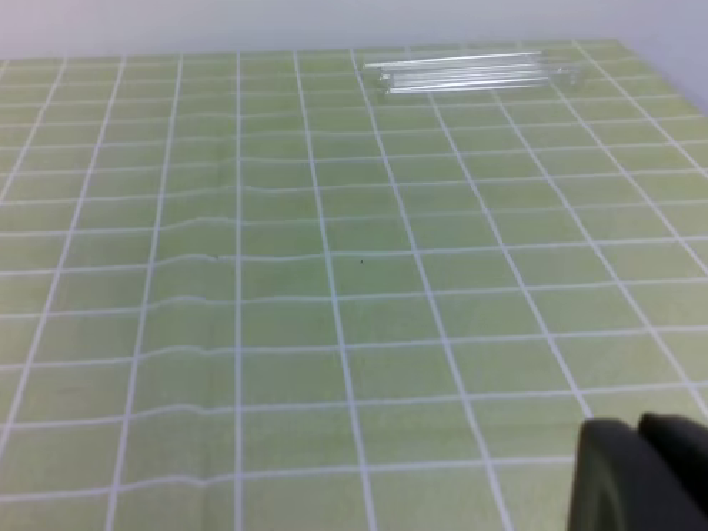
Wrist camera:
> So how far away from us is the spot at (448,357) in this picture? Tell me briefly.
From the viewpoint of this photo, the spot at (448,357) is 385 mm away.
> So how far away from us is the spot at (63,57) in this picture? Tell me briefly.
From the viewpoint of this photo, the spot at (63,57) is 725 mm away.
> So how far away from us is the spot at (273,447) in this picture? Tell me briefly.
From the viewpoint of this photo, the spot at (273,447) is 333 mm away.
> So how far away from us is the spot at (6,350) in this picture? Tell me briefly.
From the viewpoint of this photo, the spot at (6,350) is 382 mm away.
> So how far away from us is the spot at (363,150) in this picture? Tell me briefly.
From the viewpoint of this photo, the spot at (363,150) is 574 mm away.
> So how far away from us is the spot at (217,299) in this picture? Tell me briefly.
From the viewpoint of this photo, the spot at (217,299) is 421 mm away.
